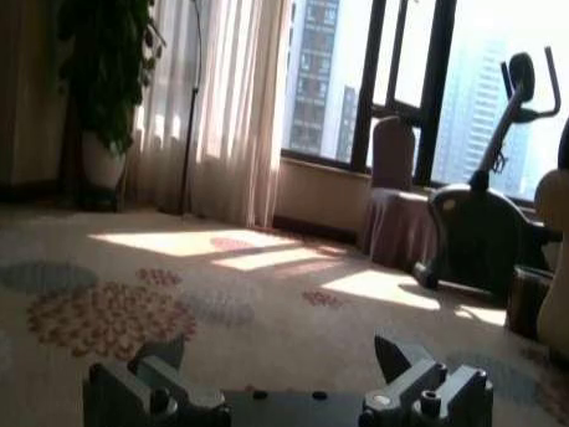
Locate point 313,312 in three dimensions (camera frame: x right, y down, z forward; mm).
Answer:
(128, 339, 1855)

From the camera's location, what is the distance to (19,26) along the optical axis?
247.7 cm

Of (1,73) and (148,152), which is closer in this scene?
(1,73)

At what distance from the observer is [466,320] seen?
2206 millimetres

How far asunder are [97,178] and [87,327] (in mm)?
1721

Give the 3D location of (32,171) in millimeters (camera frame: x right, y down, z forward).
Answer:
(-1799, -223, 2753)

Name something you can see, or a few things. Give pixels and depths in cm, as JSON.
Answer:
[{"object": "exercise bike", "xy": [485, 214], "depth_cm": 281.7}]

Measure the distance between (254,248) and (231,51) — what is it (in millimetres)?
1414

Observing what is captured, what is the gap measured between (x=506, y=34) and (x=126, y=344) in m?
3.78

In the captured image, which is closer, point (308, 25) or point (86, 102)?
point (86, 102)

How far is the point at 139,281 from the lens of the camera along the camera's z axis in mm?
1748

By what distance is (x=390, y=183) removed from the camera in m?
3.50

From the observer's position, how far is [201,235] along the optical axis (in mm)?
2777

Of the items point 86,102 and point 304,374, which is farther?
point 86,102

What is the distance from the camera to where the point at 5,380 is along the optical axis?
958 millimetres

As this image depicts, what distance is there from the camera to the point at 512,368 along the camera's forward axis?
1.75m

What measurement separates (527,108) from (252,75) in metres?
2.06

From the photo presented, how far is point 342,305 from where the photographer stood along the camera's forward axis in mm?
2012
